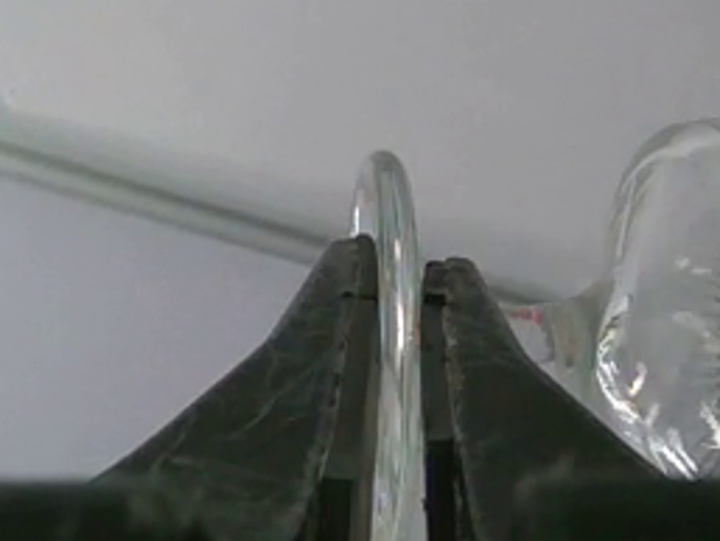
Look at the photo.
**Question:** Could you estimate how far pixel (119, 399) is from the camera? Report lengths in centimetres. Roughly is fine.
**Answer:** 91 centimetres

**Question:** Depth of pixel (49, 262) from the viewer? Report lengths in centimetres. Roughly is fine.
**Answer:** 91 centimetres

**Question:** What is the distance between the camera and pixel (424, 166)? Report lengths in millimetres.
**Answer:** 736 millimetres

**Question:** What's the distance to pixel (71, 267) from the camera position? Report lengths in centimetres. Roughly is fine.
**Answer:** 92 centimetres

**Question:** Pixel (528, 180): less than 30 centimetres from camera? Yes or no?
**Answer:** no

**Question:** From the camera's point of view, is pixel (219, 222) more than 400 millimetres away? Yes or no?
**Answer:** yes

